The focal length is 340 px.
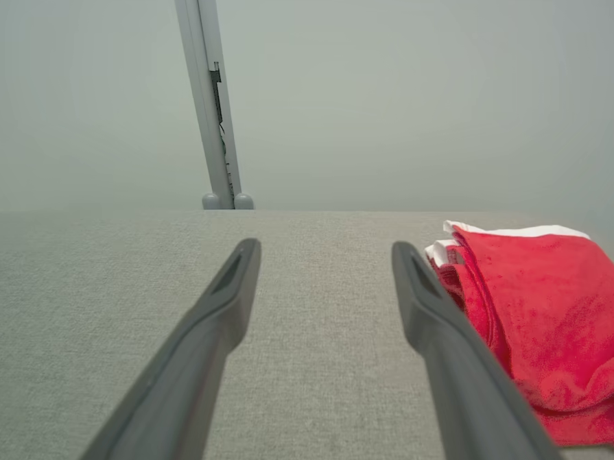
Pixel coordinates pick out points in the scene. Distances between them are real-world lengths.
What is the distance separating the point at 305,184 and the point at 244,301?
62.5cm

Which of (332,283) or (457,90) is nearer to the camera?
(332,283)

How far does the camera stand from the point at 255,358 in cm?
22.1

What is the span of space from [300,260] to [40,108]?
673 millimetres

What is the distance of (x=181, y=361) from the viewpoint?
6.8 centimetres

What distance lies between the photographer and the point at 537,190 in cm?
65.3

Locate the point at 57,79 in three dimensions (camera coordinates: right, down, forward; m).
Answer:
(-0.459, -0.278, 0.633)

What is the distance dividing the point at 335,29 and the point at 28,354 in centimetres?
57.2

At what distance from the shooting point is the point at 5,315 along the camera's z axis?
26.6 cm

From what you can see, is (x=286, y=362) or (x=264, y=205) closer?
(x=286, y=362)

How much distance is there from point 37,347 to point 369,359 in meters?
0.228

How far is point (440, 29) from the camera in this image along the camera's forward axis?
1.728 ft

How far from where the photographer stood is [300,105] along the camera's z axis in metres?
0.617

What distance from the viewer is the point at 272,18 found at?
0.548 m

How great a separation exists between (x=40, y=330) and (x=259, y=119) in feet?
1.616

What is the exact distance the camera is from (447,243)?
0.244 metres

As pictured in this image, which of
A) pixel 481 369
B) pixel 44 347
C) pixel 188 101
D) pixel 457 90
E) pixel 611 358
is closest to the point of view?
pixel 481 369

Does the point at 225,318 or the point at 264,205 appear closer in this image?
the point at 225,318

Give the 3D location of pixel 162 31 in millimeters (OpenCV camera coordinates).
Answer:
(-243, -336, 575)

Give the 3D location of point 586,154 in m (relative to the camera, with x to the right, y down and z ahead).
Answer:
(0.544, -0.147, 0.602)

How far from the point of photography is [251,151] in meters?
0.675

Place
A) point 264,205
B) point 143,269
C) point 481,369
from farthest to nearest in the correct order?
point 264,205, point 143,269, point 481,369
